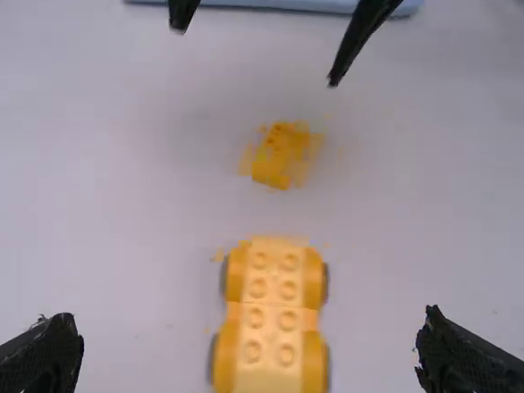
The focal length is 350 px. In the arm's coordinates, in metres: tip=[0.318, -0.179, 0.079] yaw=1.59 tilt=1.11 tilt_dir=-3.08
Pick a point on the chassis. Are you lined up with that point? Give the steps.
Chassis: pixel (273, 334)
Where the gripper would land if lowered vertically: (265, 390)
Gap right in the image ≈ 0.005 m
Gap up in the image ≈ 0.023 m
Image right, in the arm's axes = (cos(yaw), sin(yaw)) = (cos(1.59), sin(1.59)) = (-0.019, 1.000)
Image up, in the arm's axes = (-sin(yaw), cos(yaw)) = (-1.000, -0.019)
Move = gap right × image right + gap up × image up = 0.005 × (-0.019, 1.000) + 0.023 × (-1.000, -0.019) = (-0.023, 0.005) m
Goal = tip + move = (0.318, -0.179) + (-0.023, 0.005) = (0.295, -0.174) m
Distance to move = √((-0.023)² + 0.005²) = 0.024 m
Lined up (within 0.02 m)? 0.024 ≥ 0.02, so no
